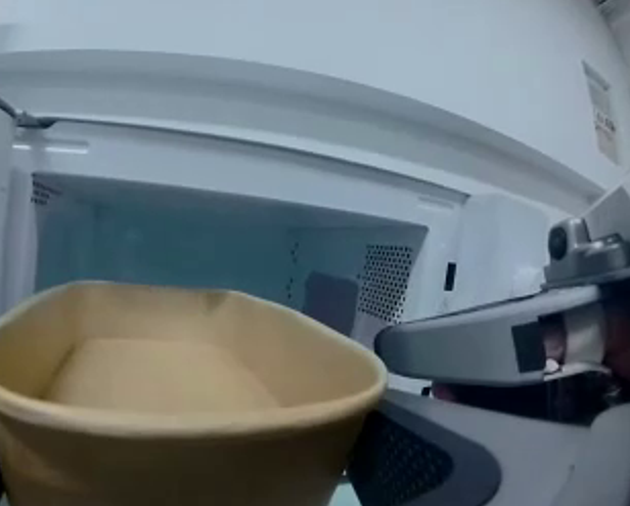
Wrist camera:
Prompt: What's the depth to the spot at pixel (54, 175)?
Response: Somewhere near 126 millimeters.

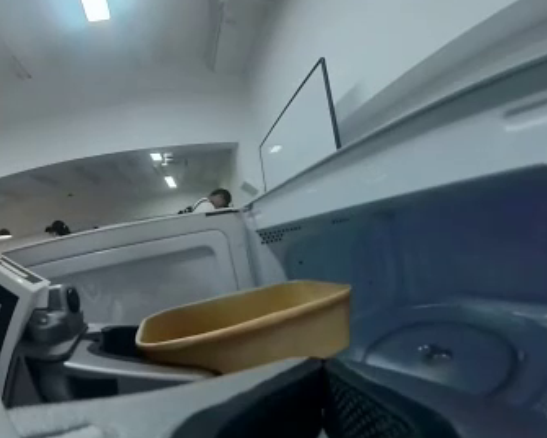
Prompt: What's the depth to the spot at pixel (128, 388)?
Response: Somewhere near 111 millimeters.

